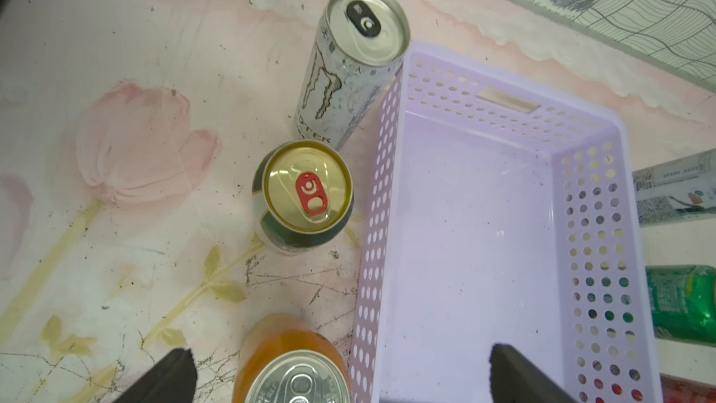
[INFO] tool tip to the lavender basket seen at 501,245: 0.307 meters
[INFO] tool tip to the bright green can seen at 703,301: 0.348 meters
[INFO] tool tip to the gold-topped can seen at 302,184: 0.105 meters
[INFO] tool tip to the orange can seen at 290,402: 0.081 meters
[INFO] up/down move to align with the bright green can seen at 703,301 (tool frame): 0.107 meters down
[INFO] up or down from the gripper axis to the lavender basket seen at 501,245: down
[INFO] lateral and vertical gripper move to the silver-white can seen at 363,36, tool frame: 0.013 meters right, 0.081 meters up
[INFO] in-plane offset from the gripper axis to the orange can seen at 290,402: 0.026 meters left, 0.071 meters down
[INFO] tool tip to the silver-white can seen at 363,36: 0.163 meters
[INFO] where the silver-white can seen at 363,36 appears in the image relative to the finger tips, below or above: above
